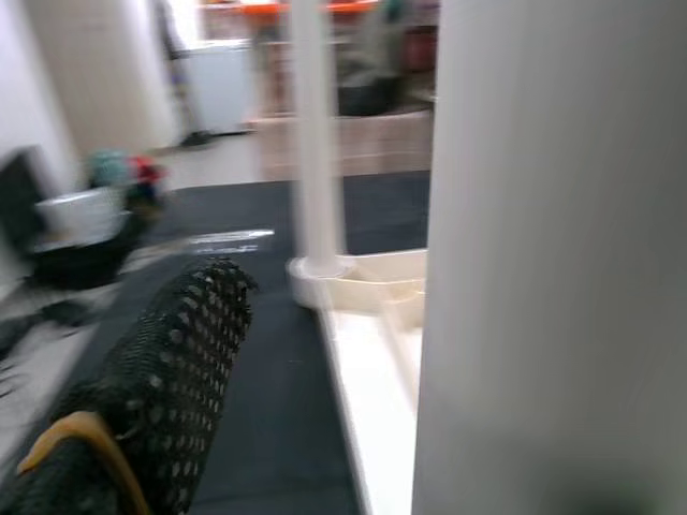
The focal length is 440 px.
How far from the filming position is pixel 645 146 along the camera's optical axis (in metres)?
0.08

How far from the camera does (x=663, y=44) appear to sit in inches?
2.96

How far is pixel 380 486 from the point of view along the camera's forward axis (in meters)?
0.24

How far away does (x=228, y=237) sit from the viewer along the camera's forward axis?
1.890 ft

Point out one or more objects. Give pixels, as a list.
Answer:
- leg [557,258]

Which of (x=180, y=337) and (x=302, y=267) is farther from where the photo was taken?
(x=302, y=267)

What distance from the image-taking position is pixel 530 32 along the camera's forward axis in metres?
0.09

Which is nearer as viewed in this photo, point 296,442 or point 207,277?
point 207,277

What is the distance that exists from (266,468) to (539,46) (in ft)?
0.88

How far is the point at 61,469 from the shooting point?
0.250 feet

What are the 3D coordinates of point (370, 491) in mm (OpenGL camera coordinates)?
(16, -133, -241)

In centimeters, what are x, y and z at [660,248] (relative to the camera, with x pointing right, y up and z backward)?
(6.5, 0.1, -8.8)

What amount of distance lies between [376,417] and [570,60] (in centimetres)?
24.4

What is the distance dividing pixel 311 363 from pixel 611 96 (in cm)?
30.5

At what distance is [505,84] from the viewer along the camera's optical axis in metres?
0.09

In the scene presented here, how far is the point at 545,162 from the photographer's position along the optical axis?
9.1 cm

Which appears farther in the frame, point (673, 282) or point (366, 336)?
point (366, 336)

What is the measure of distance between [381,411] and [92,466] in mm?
227
